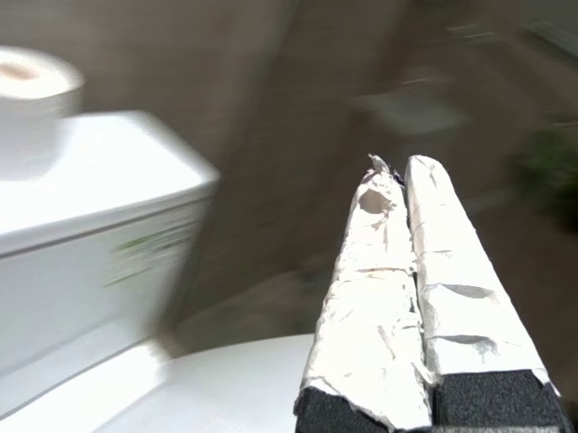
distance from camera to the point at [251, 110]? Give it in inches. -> Depth: 40 in.
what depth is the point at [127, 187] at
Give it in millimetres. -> About 571 mm.
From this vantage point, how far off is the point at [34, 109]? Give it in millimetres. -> Close to 476 mm.
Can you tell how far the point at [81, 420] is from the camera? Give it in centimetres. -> Roughly 67 cm from the viewpoint.
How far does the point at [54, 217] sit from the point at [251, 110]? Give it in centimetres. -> Around 57 cm.
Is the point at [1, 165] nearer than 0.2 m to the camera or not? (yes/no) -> no
